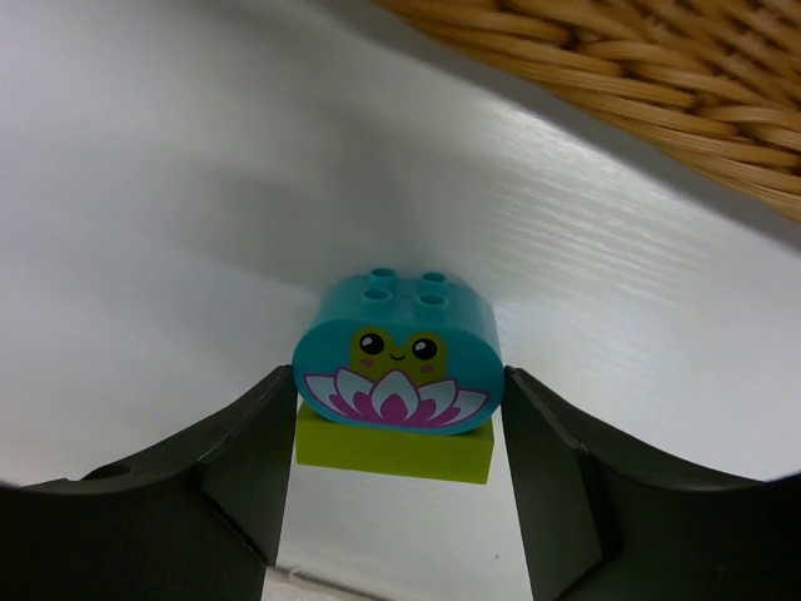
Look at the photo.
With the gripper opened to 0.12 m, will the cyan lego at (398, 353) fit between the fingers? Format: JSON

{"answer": true}

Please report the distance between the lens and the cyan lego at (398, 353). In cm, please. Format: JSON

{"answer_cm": 13.9}

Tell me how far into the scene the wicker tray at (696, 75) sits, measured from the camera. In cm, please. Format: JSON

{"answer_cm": 9.1}

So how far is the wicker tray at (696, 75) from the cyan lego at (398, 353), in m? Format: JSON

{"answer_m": 0.093}

